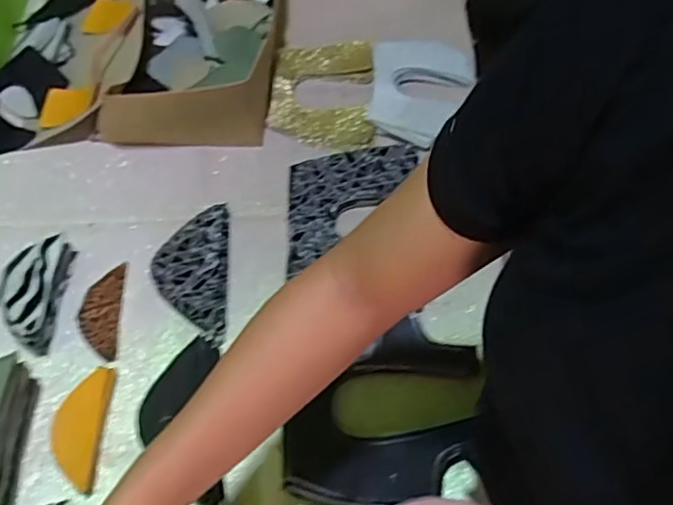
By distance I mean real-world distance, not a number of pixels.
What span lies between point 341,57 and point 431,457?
20.42 inches

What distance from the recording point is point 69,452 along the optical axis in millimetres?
589

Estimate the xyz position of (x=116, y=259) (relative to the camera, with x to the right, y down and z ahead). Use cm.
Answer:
(-24.0, 0.8, 70.4)

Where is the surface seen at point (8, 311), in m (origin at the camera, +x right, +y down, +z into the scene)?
(-0.318, 0.057, 0.626)

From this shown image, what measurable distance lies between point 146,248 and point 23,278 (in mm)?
125

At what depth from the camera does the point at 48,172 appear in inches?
30.12

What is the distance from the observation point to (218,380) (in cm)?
40.9

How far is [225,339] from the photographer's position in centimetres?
65.0

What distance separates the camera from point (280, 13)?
79.3 centimetres

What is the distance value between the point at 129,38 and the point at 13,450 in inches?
18.51

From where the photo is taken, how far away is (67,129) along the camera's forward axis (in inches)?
30.06

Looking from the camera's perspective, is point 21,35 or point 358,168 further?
point 21,35

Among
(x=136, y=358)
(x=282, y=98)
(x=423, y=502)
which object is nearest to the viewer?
(x=423, y=502)

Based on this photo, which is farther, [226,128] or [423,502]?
[226,128]

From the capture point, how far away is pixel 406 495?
21.36 inches

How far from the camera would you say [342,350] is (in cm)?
42.4

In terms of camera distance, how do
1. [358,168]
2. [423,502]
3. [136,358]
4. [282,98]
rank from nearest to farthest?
1. [423,502]
2. [136,358]
3. [358,168]
4. [282,98]

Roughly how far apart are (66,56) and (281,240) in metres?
0.38

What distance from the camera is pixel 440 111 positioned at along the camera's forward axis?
77.8 cm

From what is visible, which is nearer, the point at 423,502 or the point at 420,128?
the point at 423,502

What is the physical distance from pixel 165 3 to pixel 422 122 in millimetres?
370

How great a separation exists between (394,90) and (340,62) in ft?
0.31

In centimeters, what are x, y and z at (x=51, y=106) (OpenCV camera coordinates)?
(-33.6, -17.2, 76.2)
